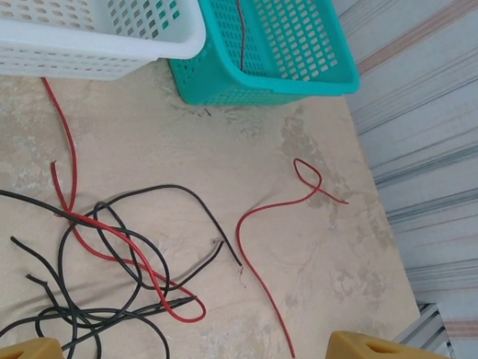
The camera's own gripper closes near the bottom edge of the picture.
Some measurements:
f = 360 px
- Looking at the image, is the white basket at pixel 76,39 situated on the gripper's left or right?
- To bring the tool in line with the white basket at pixel 76,39, nudge it left.
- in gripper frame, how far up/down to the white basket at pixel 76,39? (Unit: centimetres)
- The up/down move of the end effector in its own frame that lines it up with the white basket at pixel 76,39 is 7.5 cm up.
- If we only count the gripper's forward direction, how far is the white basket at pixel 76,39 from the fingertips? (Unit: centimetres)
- Measured along the approach axis, the fingertips are short of the white basket at pixel 76,39 by 19.3 cm.
